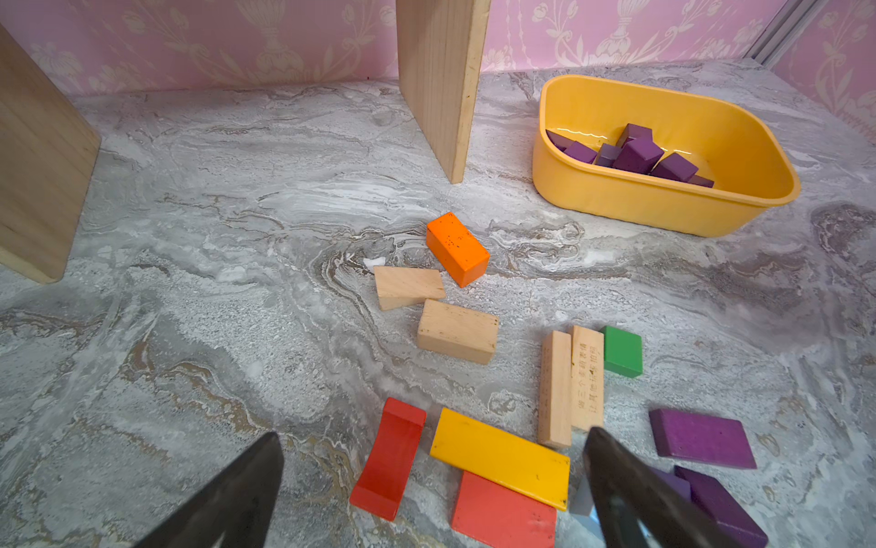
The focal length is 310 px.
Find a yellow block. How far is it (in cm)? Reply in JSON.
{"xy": [472, 446], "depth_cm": 20.6}
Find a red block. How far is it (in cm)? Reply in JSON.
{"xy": [378, 492], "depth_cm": 18.3}
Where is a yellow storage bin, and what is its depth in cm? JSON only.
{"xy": [704, 128], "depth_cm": 37.5}
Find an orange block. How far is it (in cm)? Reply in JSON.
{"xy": [451, 242], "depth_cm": 27.6}
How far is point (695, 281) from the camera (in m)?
0.303
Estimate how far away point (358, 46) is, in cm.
46.1
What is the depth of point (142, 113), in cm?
39.6
